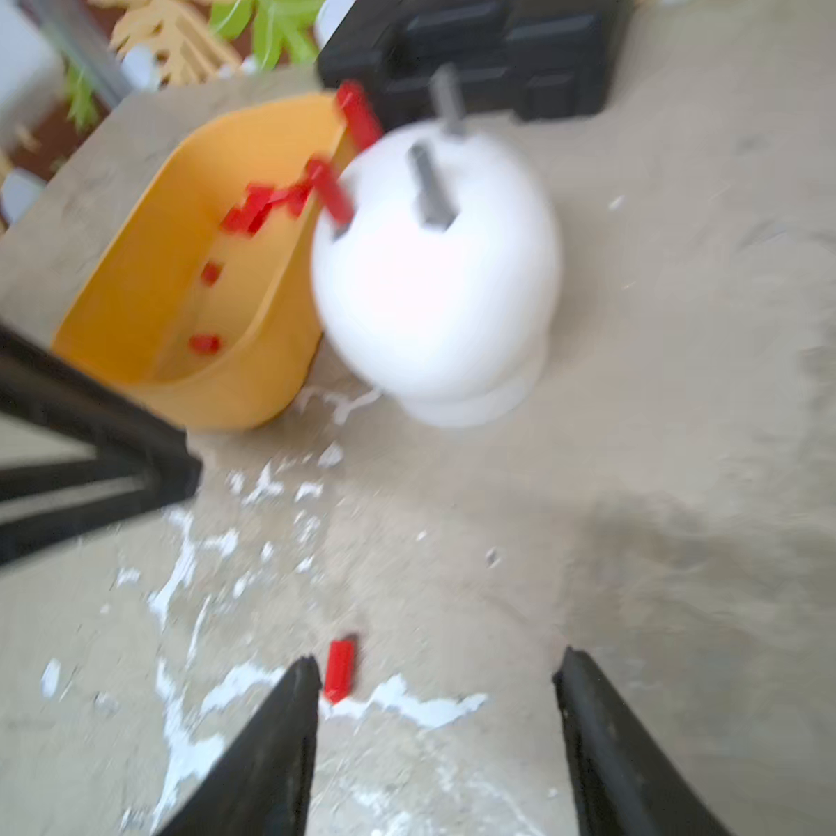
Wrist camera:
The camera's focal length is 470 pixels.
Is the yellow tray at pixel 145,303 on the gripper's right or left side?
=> left
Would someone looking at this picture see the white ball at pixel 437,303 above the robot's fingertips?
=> yes
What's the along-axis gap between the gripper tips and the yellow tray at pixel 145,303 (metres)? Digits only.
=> 0.283
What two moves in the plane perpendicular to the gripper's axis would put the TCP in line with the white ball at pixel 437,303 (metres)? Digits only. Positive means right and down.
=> [-0.001, -0.044]
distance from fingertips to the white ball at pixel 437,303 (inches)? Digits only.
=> 4.8
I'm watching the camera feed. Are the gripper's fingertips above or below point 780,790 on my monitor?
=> above
